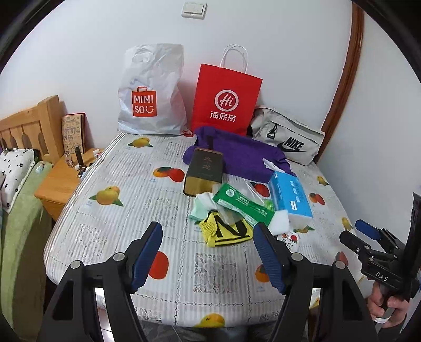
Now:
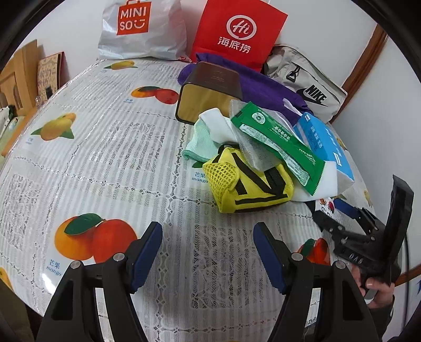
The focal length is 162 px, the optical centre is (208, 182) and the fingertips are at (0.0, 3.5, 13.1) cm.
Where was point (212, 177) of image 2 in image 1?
[203, 229]
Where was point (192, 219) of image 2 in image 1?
[194, 250]
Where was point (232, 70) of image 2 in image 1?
[217, 152]
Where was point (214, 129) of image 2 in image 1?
[204, 204]
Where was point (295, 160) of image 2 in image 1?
[251, 216]
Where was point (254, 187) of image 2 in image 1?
[227, 233]
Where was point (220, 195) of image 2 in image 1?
[207, 238]
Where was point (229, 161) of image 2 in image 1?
[212, 221]
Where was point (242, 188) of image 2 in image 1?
[220, 233]
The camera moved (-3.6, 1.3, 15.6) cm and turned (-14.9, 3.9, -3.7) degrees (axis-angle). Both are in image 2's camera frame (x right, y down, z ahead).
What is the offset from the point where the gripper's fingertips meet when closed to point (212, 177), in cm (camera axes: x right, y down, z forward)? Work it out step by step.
Same point in image 1: (203, 229)
Lens distortion: small
With the camera's turn undone = (203, 229) rotated by (14.9, -3.9, 3.7) degrees = (191, 185)
Parallax in x = 191 - 212 = -21 px
Pixels from centre = 191 - 208 = -17 px
Depth = (focal length · move right - pixels from centre · move ahead) / parallax = (162 · (-3.6) - (-17) · 15.6) / (-21) = (-583.2 - (-265.2)) / (-21) = -318 / (-21) = 15.1 cm
Right of the camera = (x - centre x) · depth / focal length = (212 - 208) · 15.1 / 162 = 0.4 cm
Down from the camera = (y - centre y) · depth / focal length = (177 - 182) · 15.1 / 162 = -0.5 cm
Offset = (right, down, depth) - fingertips = (0.4, -0.5, 15.1) - (0.0, 3.5, 13.1) = (0.4, -4.0, 2.0) cm
Would closing now pinch that exact spot? no
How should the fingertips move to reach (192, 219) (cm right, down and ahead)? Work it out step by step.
Same point in image 1: (194, 250)
Lens distortion: too large to triangulate
Estimated depth ≈ 14.4 cm
Right of the camera = (x - centre x) · depth / focal length = (192 - 208) · 14.4 / 162 = -1.4 cm
Down from the camera = (y - centre y) · depth / focal length = (219 - 182) · 14.4 / 162 = 3.3 cm
Offset = (right, down, depth) - fingertips = (-1.4, 3.3, 14.4) - (0.0, 3.5, 13.1) = (-1.4, -0.2, 1.3) cm
Would closing now pinch that exact spot? maybe
